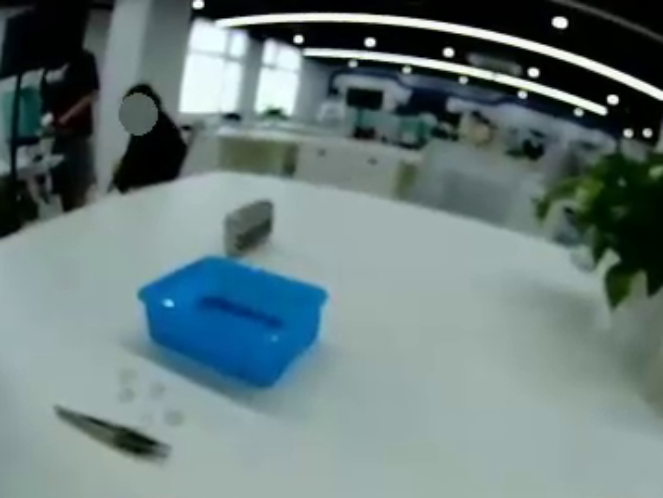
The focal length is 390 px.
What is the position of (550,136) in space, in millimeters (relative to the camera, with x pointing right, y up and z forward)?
(2886, 1660, 4582)

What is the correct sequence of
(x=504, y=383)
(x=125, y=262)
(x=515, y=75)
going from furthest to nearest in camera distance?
(x=515, y=75), (x=125, y=262), (x=504, y=383)

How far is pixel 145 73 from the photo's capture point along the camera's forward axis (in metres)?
3.46

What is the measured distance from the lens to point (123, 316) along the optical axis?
40.8 cm

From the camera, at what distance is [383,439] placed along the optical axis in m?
0.28

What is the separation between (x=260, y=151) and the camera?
11.865 feet

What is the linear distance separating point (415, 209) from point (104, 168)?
134.22 inches

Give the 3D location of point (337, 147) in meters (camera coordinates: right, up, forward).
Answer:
(0.028, 0.789, 2.971)

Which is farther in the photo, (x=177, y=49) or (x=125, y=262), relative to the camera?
(x=177, y=49)

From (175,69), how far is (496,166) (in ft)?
12.34

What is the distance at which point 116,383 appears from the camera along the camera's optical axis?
0.990ft

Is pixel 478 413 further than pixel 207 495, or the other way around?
pixel 478 413

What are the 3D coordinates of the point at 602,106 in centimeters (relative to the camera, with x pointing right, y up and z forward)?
(356.3, 215.7, 418.0)

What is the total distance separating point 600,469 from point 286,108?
596.3 cm

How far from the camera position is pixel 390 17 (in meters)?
4.36

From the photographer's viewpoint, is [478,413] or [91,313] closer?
[478,413]

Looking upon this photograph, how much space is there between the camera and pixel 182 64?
153.15 inches

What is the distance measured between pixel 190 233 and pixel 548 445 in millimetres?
651

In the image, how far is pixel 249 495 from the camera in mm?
218

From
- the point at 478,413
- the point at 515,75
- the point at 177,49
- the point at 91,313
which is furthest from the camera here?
the point at 515,75

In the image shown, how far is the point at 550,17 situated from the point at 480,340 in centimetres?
454.7

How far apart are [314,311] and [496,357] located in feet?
0.71

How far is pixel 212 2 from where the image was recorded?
4.29m
